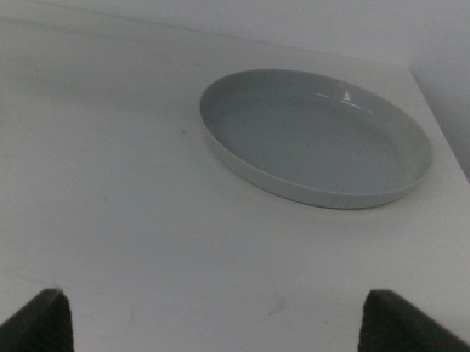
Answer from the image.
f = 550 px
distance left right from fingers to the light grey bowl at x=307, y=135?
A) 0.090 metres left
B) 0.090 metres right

B

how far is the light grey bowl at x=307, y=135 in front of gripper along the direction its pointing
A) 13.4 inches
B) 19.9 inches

A

